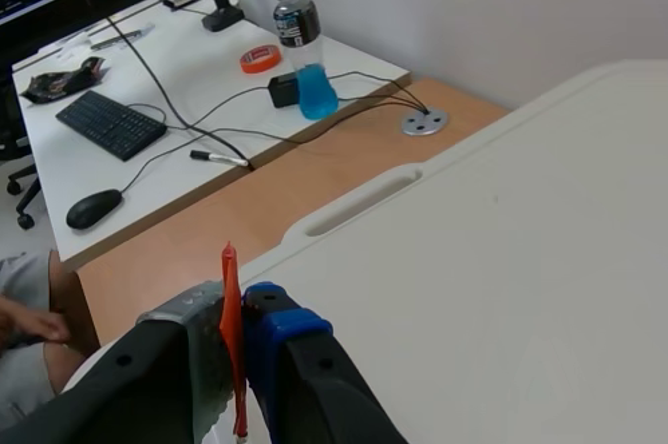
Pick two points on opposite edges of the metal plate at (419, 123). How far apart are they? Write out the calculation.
True span ≈ 7.2 cm
Edges: (401, 127), (447, 116)
Span in the image = √((447 − 401)² + (127 − 116)²) = 47 px
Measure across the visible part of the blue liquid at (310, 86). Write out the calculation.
True span ≈ 8.8 cm
Edges: (302, 68), (325, 116)
Span in the image = √((325 − 302)² + (116 − 68)²) = 53 px
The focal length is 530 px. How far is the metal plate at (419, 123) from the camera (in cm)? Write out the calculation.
Distance = focal length × true span ÷ span in the image = 530 × 7.2 ÷ 47 = 81.2 cm
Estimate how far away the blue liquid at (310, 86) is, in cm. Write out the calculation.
Distance = focal length × true span ÷ span in the image = 530 × 8.8 ÷ 53 = 88.0 cm
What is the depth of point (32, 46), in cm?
109.7
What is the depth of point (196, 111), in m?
1.062
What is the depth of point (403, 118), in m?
0.853
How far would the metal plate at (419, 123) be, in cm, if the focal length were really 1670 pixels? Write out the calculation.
Distance = focal length × true span ÷ span in the image = 1670 × 7.2 ÷ 47 = 255.8 cm
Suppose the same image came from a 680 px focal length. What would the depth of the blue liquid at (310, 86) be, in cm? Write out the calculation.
Distance = focal length × true span ÷ span in the image = 680 × 8.8 ÷ 53 = 112.9 cm
